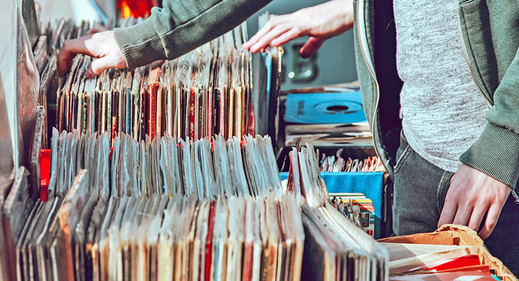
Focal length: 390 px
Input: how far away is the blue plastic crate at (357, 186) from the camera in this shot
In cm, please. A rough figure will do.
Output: roughly 100 cm
